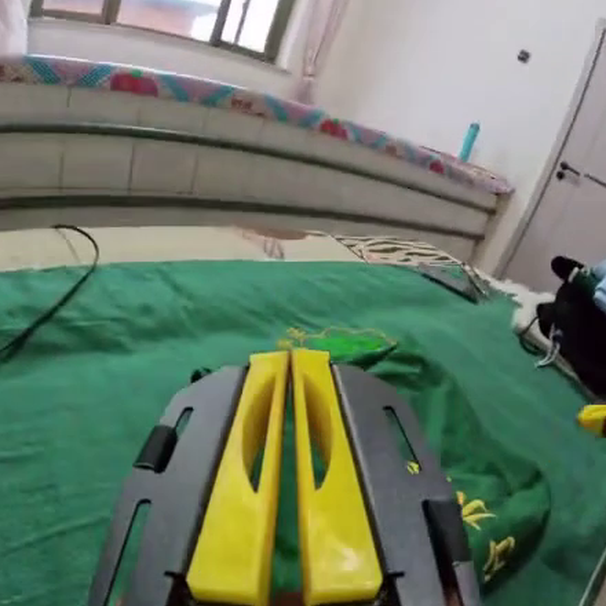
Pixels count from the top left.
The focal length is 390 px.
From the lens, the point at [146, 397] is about 0.39 metres away.
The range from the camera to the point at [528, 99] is 2.28 metres.
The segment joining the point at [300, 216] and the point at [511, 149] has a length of 1.81 metres.
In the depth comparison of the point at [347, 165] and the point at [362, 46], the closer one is the point at [347, 165].
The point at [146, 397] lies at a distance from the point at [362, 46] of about 3.93 metres.
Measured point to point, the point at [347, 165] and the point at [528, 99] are 1.72 metres apart.
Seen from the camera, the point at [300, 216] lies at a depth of 1.67 metres.
